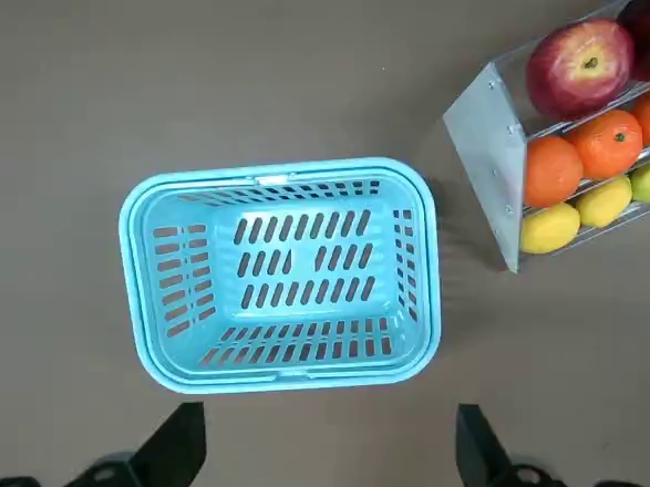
With respect to the gripper, is the white stepped stand at (x=481, y=154) located on the left or on the right?
1) left
2) right
=> 2) right
I'd like the distance from the camera to the white stepped stand at (x=481, y=154).
1) 0.50 metres
2) 0.34 metres
=> 1) 0.50 metres
